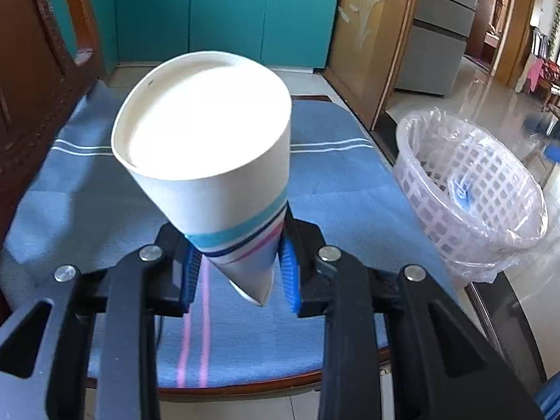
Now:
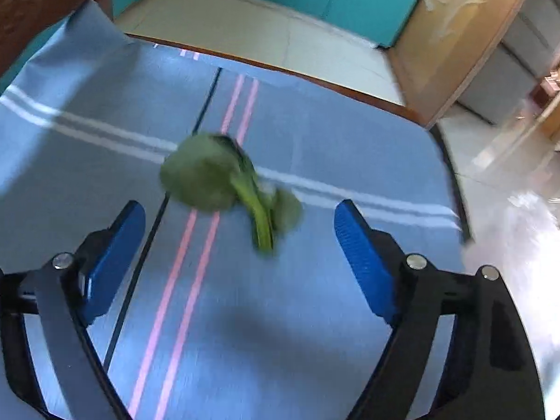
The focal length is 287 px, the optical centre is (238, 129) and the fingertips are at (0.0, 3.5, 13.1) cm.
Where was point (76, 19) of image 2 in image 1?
[92, 93]
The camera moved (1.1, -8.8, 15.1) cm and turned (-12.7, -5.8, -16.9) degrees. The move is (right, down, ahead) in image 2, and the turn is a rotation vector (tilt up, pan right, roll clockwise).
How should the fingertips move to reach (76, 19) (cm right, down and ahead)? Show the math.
Match in image 1: (92, 93)
Lens distortion: too large to triangulate
Estimated depth ≈ 21.8 cm
Right of the camera ≈ -14.9 cm
Down from the camera ≈ -10.1 cm
From the fingertips = (right, down, depth) - fingertips = (-14.9, -10.1, 21.8) - (0.0, 3.5, 13.1) = (-14.9, -13.6, 8.7) cm
Would the fingertips close on that exact spot? no
